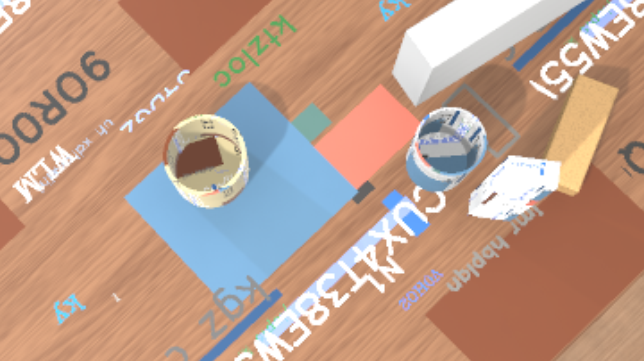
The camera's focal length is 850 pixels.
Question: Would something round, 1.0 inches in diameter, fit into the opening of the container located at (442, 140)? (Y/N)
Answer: Y

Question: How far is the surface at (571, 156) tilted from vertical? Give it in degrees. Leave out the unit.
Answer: 90

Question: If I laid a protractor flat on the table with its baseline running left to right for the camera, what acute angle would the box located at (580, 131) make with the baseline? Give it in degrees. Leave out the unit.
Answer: 67

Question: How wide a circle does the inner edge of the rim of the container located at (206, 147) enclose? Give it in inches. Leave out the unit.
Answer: 1.7

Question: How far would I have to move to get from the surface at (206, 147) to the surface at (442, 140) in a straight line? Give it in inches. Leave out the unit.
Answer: 5.7

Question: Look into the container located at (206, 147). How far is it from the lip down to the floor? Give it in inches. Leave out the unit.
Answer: 1.4

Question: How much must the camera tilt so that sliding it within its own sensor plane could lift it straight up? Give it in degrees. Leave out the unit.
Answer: 77

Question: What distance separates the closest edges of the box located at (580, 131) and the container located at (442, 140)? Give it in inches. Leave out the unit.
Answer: 1.6

